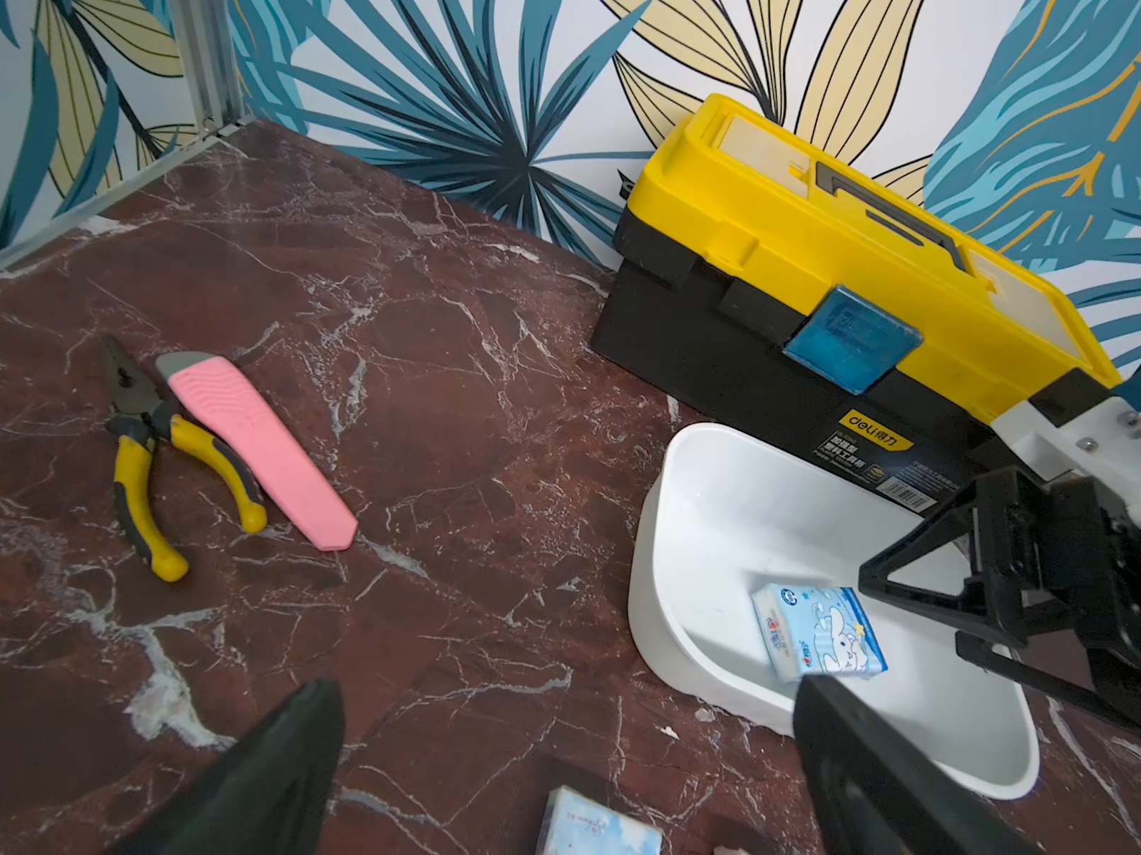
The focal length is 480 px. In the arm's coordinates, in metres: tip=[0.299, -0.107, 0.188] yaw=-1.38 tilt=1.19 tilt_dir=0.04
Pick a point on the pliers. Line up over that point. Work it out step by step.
Pliers: pixel (147, 420)
Where the gripper would land: (427, 785)
Offset right in the image: about -0.184 m
Offset up in the image: about 0.152 m
Image right, in the arm's axes = (cos(yaw), sin(yaw)) = (cos(-1.38), sin(-1.38)) = (0.190, -0.982)
Image up, in the arm's axes = (-sin(yaw), cos(yaw)) = (0.982, 0.190)
Move = offset right * image right + offset up * image up = -0.184 * (0.190, -0.982) + 0.152 * (0.982, 0.190) = (0.114, 0.210) m
Goal = tip + move = (0.299, -0.107) + (0.114, 0.210) = (0.413, 0.103) m
Length of the move = sqrt(0.114^2 + 0.210^2) = 0.239 m
Already lined up (within 0.02 m)? 0.239 >= 0.02, so no
